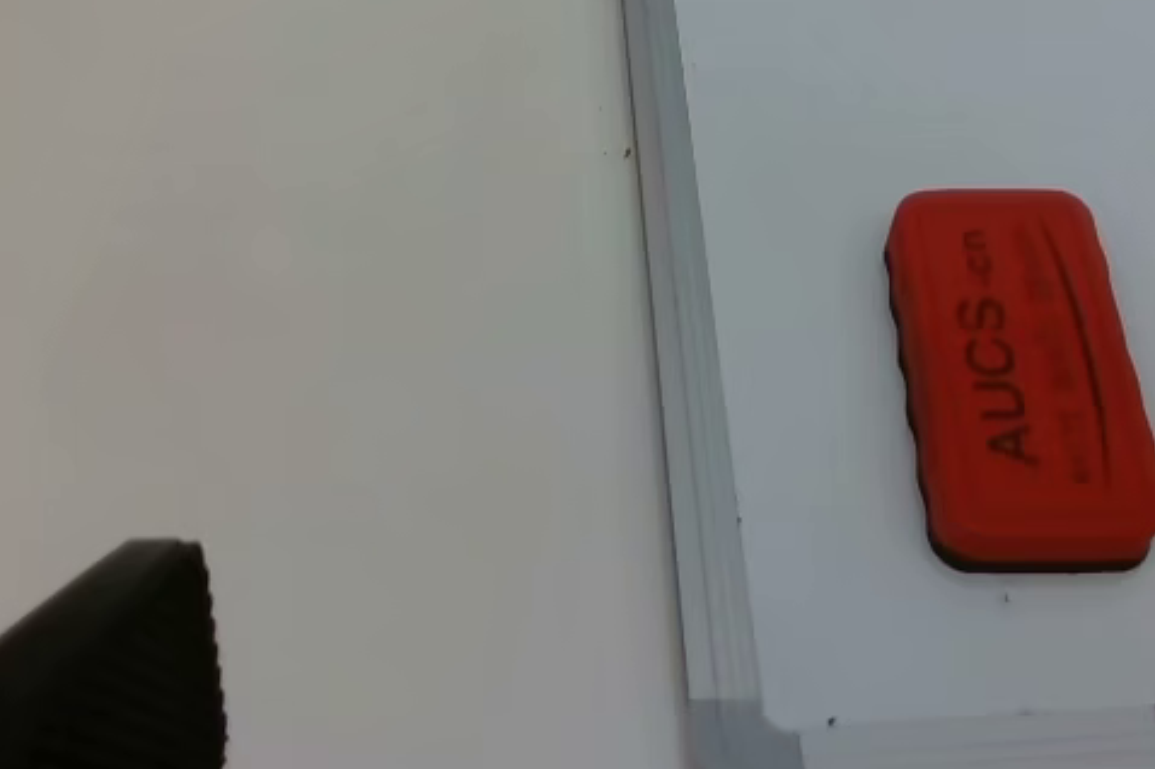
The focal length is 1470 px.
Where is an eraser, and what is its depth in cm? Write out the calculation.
Position in the image: (1025, 380)
Edge pixels: (994, 189), (1056, 571)
Apparent size = sqrt((1056 - 994)**2 + (571 - 189)**2) = 387 px
Physical size ~ 9.3 cm
Distance = focal length * physical size / apparent size = 1470 * 9.3 / 387 = 35.3 cm
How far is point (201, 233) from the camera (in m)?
0.382
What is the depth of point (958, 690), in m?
0.316
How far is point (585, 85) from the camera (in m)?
0.415
